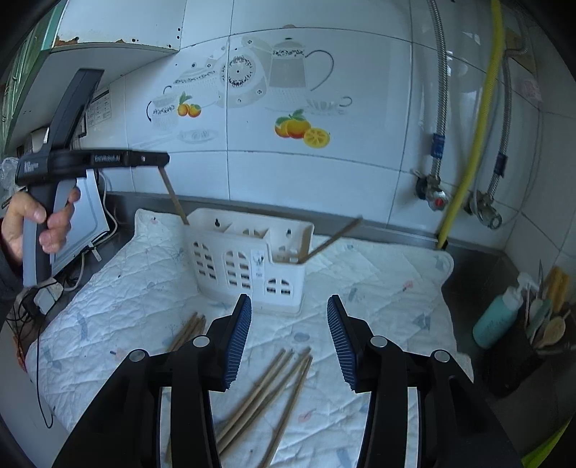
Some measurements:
(1) Let me check the distance from the quilted cloth near column 378, row 281 to pixel column 383, row 142.
A. 16 inches
B. 10 inches
Solution: B
(2) What distance is pixel column 206, row 88 from the camera at?
A. 13 inches
B. 6 inches
Solution: A
(3) For this image, is the quilted cloth near column 378, row 281 less than 30 inches away from the camera?
A. Yes
B. No
Solution: A
(4) What distance separates the chopstick near column 175, row 198 from the camera?
A. 11 inches
B. 20 inches
C. 36 inches
Solution: A
(5) Find the distance between pixel column 359, row 365 and the camera.
A. 13 inches
B. 3 inches
C. 6 inches
D. 1 inch
Solution: B
